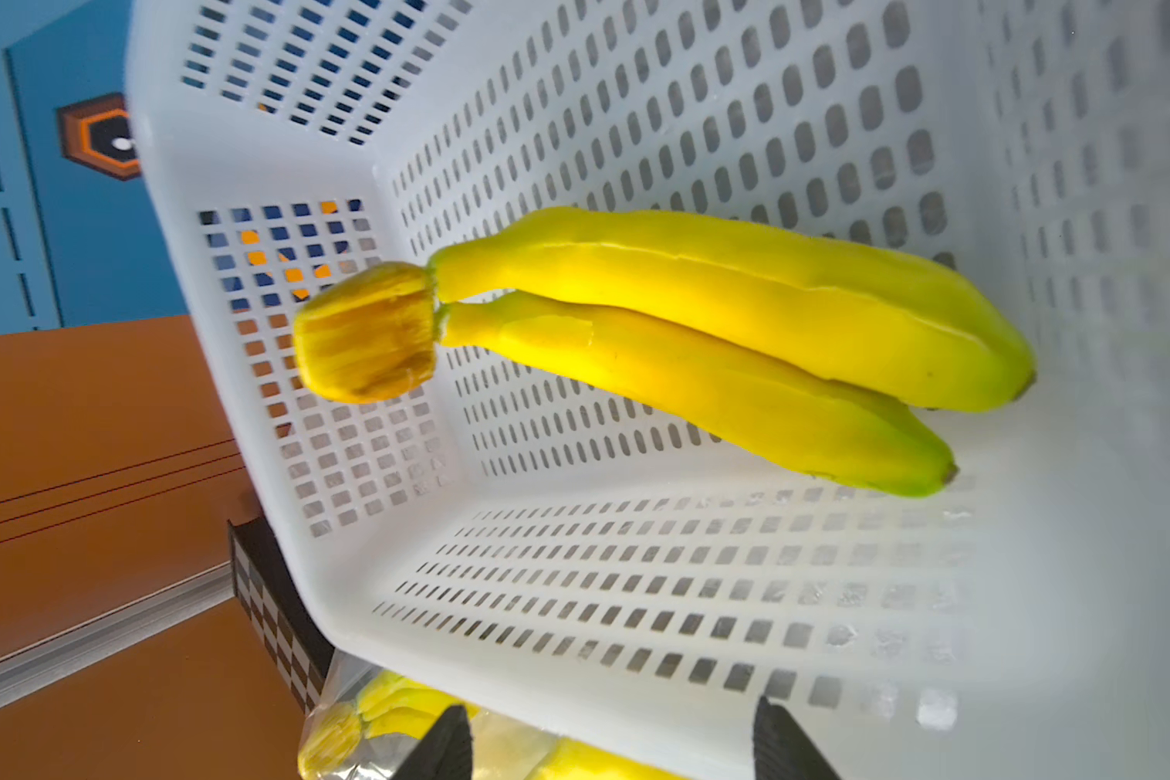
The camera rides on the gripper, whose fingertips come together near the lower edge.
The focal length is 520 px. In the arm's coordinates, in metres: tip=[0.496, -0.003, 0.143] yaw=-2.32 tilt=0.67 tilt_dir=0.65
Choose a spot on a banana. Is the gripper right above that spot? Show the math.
Banana: at (823, 428)
Spot straight below the gripper: (791, 538)
Gap right in the image ≈ 0.006 m
Gap up in the image ≈ 0.035 m
Image right, in the arm's axes = (cos(yaw), sin(yaw)) = (cos(-2.32), sin(-2.32)) = (-0.681, -0.732)
Image up, in the arm's axes = (-sin(yaw), cos(yaw)) = (0.732, -0.681)
Move = gap right * image right + gap up * image up = 0.006 * (-0.681, -0.732) + 0.035 * (0.732, -0.681) = (0.022, -0.028) m
New position = tip + move = (0.496, -0.003) + (0.022, -0.028) = (0.518, -0.031) m
Distance to move = sqrt(0.022^2 + (-0.028)^2) = 0.036 m
Lined up (within 0.02 m)? 0.036 >= 0.02, so no
